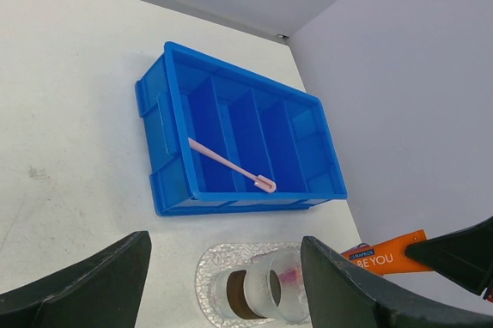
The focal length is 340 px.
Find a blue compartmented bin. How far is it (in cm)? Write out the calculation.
Location: (255, 141)
Opposite edges: (237, 67), (244, 211)
Span in pixels = √((244 − 237)² + (211 − 67)²) = 144 px
True span ≈ 20.5 cm
Distance = focal length × true span / span in pixels = 340 × 20.5 / 144 = 48.4 cm
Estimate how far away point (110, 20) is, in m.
0.456
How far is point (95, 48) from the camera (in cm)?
42.7
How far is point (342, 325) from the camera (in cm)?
9.1
